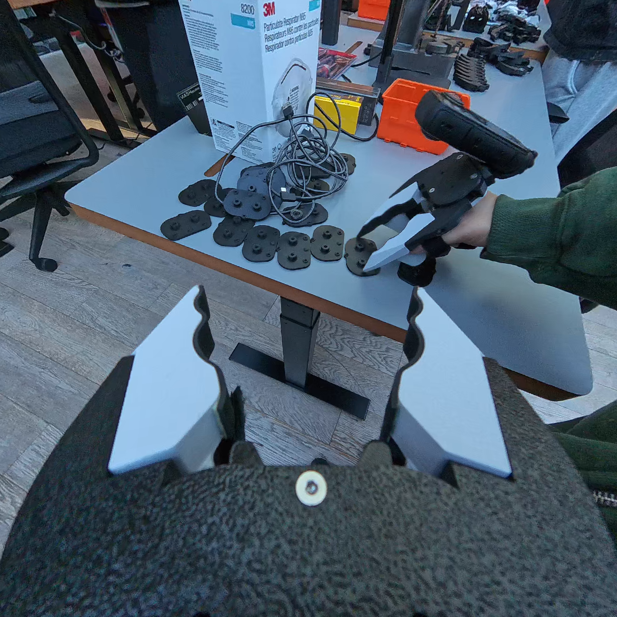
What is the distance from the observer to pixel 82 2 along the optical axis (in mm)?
1163

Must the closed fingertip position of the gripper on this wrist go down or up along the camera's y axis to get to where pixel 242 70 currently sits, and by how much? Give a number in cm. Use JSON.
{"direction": "up", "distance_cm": 31.8}

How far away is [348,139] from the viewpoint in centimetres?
54.4

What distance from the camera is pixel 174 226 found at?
371 mm

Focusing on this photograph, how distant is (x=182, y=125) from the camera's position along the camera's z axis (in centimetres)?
54.4

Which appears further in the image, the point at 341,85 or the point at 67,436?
the point at 341,85

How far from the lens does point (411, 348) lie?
101 millimetres

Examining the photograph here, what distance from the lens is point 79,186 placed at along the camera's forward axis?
16.45 inches

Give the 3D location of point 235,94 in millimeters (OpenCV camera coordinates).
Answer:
(-112, -326, 395)

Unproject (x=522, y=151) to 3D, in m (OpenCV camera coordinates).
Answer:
(0.200, -0.147, 0.243)

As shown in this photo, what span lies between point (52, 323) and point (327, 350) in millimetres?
1165

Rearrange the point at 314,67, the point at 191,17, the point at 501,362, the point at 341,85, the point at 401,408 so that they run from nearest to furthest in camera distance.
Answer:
the point at 401,408
the point at 501,362
the point at 191,17
the point at 314,67
the point at 341,85

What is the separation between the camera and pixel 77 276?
122.2cm

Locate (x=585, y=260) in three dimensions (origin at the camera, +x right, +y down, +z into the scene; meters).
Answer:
(0.261, -0.045, 0.244)

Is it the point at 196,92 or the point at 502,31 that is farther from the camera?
the point at 502,31

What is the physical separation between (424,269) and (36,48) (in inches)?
178.39

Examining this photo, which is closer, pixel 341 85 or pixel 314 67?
pixel 314 67

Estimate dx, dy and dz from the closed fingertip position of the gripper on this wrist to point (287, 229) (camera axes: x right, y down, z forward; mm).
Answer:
(-33, -104, 239)

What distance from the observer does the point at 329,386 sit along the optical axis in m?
0.987

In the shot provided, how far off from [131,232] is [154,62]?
0.678 metres

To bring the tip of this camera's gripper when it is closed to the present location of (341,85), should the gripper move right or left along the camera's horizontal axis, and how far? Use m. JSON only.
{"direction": "right", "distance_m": 0.070}

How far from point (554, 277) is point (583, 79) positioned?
996 mm

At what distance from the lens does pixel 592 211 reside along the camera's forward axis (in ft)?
0.760

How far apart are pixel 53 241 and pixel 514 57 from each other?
2.058 m

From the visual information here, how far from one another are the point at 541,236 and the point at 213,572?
35.5 centimetres

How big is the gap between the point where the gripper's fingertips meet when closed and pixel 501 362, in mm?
270

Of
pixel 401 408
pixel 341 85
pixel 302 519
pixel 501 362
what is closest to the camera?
pixel 302 519
